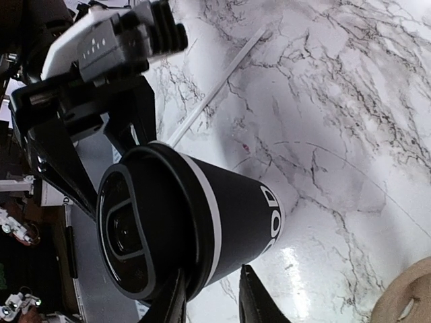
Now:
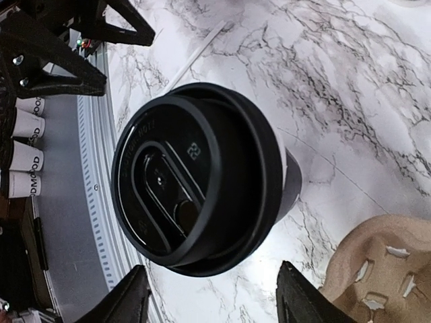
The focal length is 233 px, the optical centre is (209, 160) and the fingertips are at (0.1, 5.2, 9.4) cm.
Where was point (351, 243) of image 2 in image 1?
[400, 284]
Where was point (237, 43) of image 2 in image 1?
[277, 53]
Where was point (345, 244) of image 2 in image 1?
[394, 285]
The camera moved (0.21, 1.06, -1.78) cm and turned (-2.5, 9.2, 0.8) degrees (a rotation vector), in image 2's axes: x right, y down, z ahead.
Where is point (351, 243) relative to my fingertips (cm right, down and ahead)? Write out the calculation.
Same point in image 1: (400, 284)
Lens distortion: too large to triangulate
Estimated depth ≈ 11.4 cm
Right of the camera ≈ 8.4 cm
Down from the camera ≈ 4.9 cm
Offset = (right, down, depth) - fingertips = (8.4, 4.9, 11.4) - (0.1, 5.2, 9.4) = (8.3, -0.3, 2.0) cm
Between the fingers? no
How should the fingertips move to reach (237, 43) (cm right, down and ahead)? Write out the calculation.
Same point in image 1: (277, 53)
Lens distortion: too large to triangulate
Estimated depth ≈ 22.2 cm
Right of the camera ≈ 2.9 cm
Down from the camera ≈ -12.3 cm
Offset = (right, down, depth) - fingertips = (2.9, -12.3, 22.2) - (0.1, 5.2, 9.4) = (2.8, -17.5, 12.8) cm
Between the fingers? no
